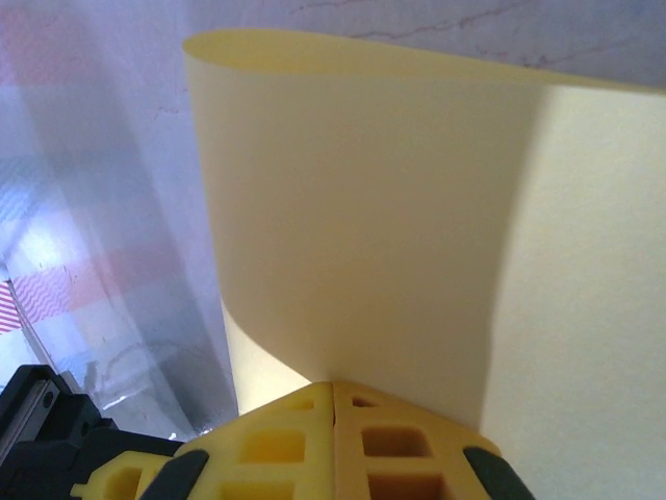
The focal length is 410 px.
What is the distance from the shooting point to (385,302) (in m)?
0.072

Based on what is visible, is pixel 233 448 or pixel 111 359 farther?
pixel 111 359

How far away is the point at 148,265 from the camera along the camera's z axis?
0.515 feet

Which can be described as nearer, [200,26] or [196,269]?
[200,26]

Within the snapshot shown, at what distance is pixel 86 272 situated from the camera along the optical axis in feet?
0.750

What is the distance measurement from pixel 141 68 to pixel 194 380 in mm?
111

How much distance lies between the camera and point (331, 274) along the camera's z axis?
0.078 meters

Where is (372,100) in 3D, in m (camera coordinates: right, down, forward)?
(0.006, -0.022, 0.060)

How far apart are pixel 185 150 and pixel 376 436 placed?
86 millimetres

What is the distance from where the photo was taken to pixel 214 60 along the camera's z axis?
0.264 ft

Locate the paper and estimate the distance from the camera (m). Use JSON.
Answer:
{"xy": [364, 208], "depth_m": 0.068}

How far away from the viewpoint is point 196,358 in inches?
5.91

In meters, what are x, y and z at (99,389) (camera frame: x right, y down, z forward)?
(-0.174, 0.104, 0.308)

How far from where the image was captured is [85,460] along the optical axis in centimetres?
13.5

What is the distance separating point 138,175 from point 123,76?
0.031 metres

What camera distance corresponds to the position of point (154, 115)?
0.386ft

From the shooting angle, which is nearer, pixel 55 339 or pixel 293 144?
pixel 293 144

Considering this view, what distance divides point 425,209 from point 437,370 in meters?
0.028
